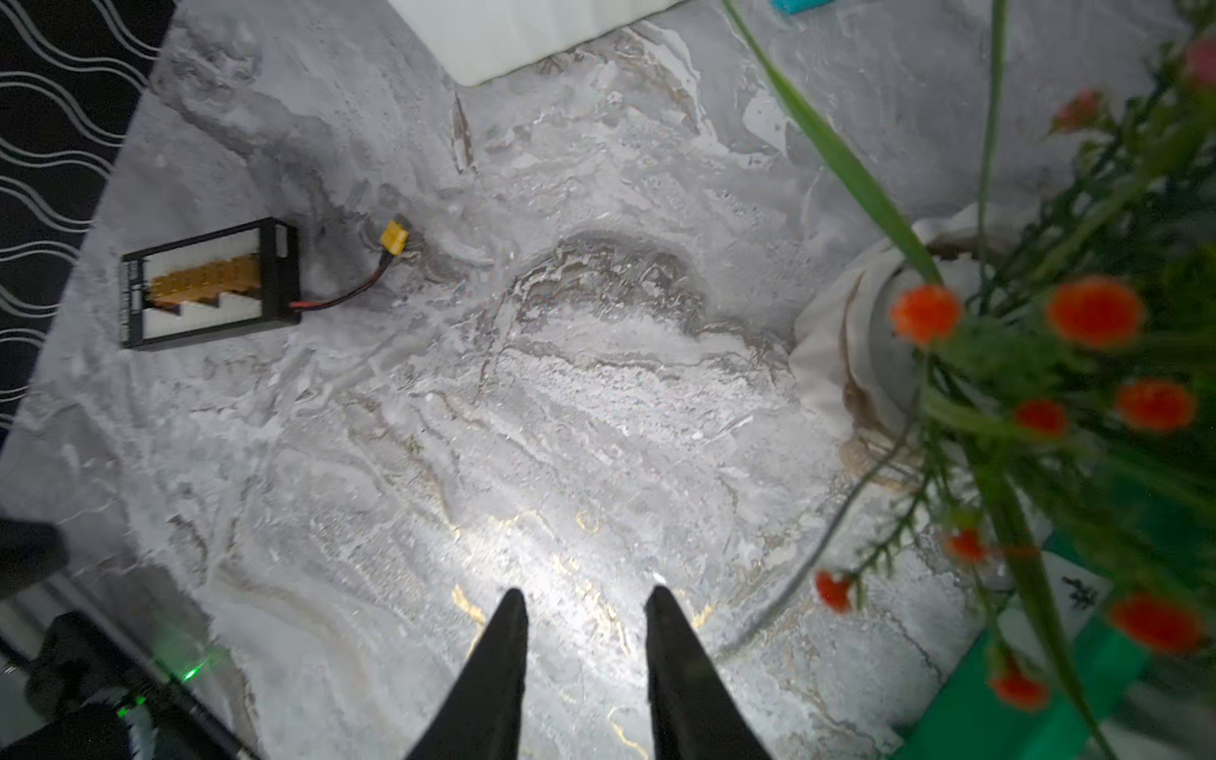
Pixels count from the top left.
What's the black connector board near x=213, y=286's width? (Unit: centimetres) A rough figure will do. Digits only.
7

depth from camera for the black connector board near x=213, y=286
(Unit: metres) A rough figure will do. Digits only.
0.28

